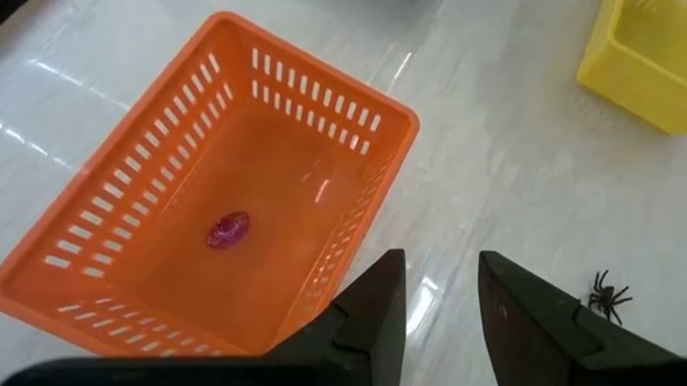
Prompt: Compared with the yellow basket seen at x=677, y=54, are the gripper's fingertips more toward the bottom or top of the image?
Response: bottom

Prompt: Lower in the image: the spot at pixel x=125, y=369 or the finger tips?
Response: the spot at pixel x=125, y=369

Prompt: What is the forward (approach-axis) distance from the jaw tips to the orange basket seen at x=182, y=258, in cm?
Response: ~9.6 cm

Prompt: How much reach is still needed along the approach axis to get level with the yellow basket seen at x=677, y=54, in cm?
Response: ~26.3 cm

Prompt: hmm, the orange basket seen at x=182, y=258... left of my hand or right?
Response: left

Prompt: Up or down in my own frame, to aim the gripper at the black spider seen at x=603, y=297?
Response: down

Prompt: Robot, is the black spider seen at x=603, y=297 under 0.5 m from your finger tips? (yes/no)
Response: yes

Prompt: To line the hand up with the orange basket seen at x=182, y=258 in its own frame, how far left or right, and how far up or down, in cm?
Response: 12.5 cm left, then 4.9 cm down

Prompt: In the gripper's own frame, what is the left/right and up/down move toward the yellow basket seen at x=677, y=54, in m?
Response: 0.209 m right, then 0.047 m up

